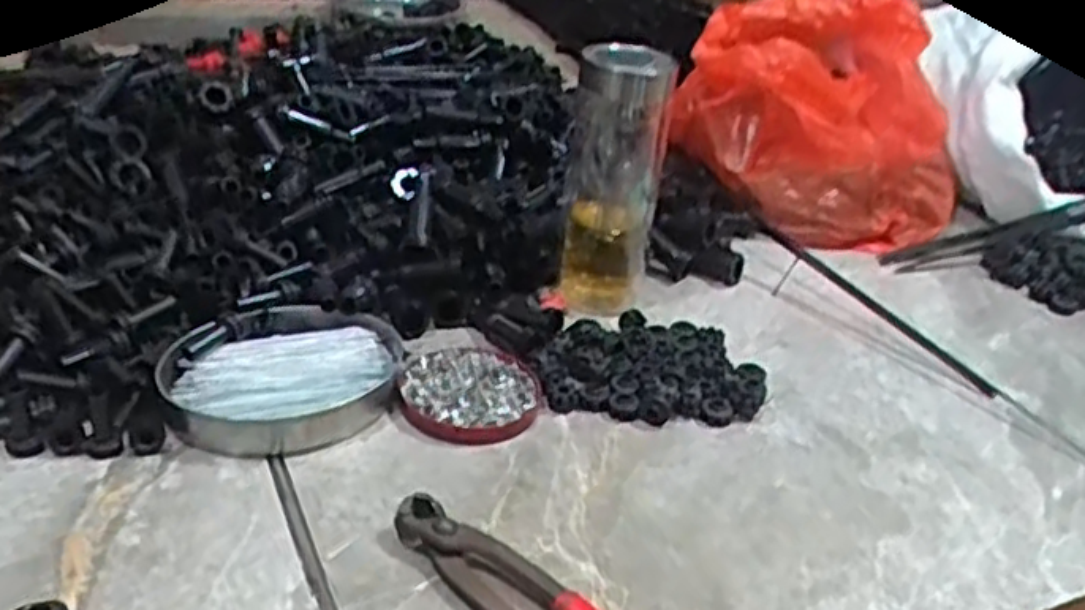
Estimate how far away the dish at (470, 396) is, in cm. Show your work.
Endpoints: (398, 393), (541, 393)
Actual span ≈ 8.5 cm
Span in pixels = 541 − 398 = 143 px
Focal length ≈ 990 px
Distance from the camera = focal length × actual span / span in pixels = 990 × 8.5 / 143 = 58.8 cm
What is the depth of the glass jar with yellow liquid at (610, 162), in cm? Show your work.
Endpoints: (632, 43), (590, 315)
Actual span ≈ 19.6 cm
Span in pixels = √((632 − 590)² + (315 − 43)²) = 275 px
Distance from the camera = focal length × actual span / span in pixels = 990 × 19.6 / 275 = 70.6 cm
